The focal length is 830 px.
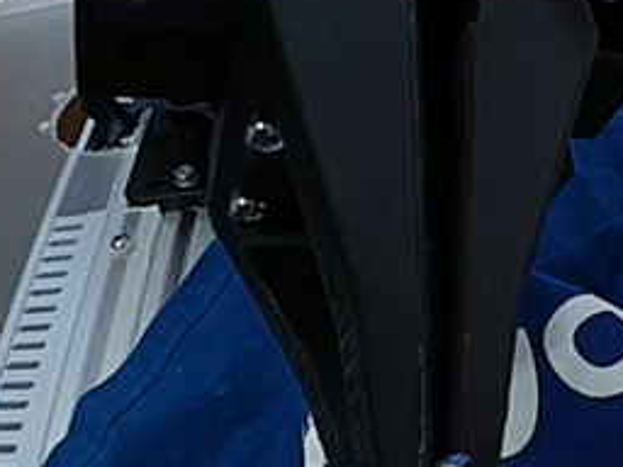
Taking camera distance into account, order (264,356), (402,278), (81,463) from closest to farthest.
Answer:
(402,278) → (81,463) → (264,356)

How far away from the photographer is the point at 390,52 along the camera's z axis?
99 millimetres

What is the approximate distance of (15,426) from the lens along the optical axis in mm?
328

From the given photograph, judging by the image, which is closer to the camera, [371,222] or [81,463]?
[371,222]

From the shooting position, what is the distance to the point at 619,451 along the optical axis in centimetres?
17.5

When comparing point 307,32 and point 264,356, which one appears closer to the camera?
point 307,32

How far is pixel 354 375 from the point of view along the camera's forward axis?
0.098 m

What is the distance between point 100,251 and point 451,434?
1.056 feet

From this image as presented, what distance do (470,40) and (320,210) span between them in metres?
0.029

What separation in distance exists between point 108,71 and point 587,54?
7.4cm

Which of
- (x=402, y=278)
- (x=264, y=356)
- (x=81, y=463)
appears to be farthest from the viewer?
(x=264, y=356)

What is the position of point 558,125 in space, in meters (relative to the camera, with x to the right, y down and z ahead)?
(0.032, -0.014, 0.103)

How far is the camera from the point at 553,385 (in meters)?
0.182

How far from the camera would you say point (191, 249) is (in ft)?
1.255

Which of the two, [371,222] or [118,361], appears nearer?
[371,222]

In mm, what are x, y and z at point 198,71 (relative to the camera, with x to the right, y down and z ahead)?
(-18, -25, 129)

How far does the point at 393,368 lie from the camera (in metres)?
0.096

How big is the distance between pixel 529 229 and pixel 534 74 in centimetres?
2.1

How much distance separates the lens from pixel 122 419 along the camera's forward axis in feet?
0.975

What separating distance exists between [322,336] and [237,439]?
0.190m

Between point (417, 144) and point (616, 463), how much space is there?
0.113 meters

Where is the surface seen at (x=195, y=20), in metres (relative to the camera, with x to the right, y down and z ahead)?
(-0.017, -0.030, 0.114)

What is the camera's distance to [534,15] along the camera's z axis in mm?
105
